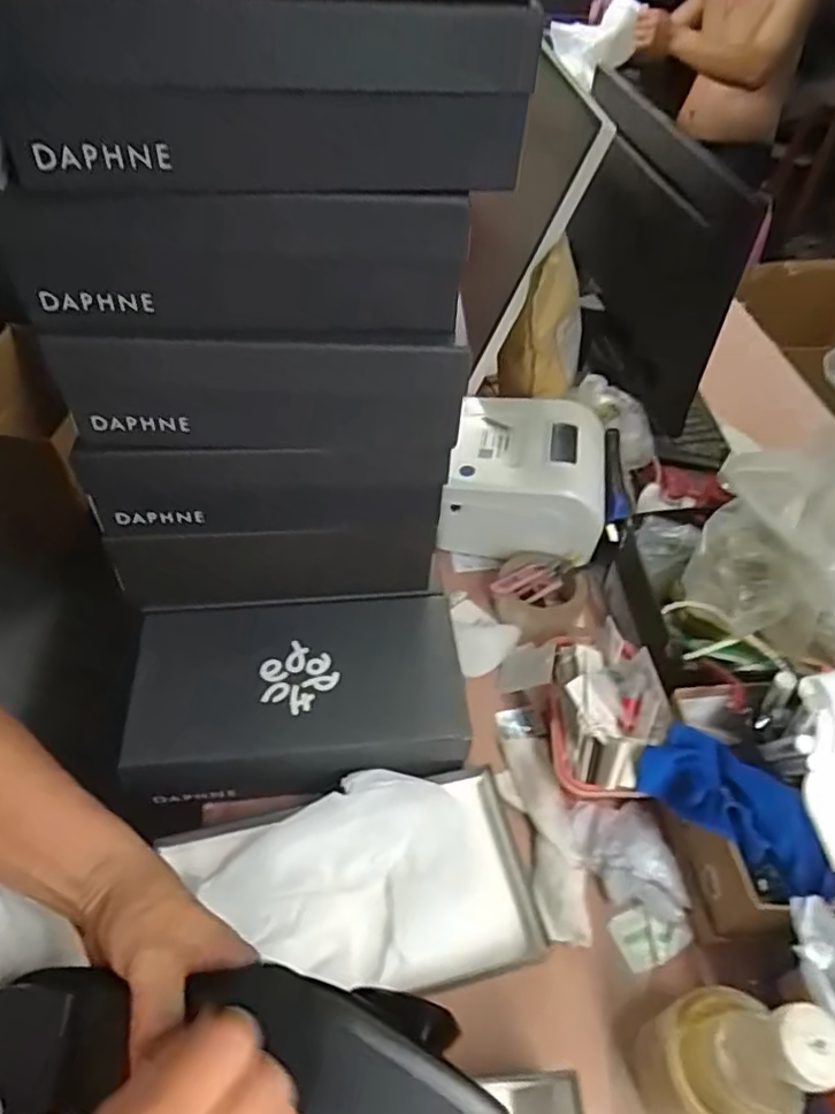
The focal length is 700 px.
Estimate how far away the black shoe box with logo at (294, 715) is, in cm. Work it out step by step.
Endpoints: (123, 731), (462, 675)
True size ≈ 32.7 cm
Apparent size = √((462 - 123)² + (731 - 675)²) = 344 px
Distance from the camera = focal length × true size / apparent size = 700 × 32.7 / 344 = 66.5 cm
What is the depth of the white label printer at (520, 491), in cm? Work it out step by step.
Endpoints: (443, 488), (604, 487)
True size ≈ 19.8 cm
Apparent size = √((604 - 443)² + (488 - 487)²) = 161 px
Distance from the camera = focal length × true size / apparent size = 700 × 19.8 / 161 = 86.1 cm
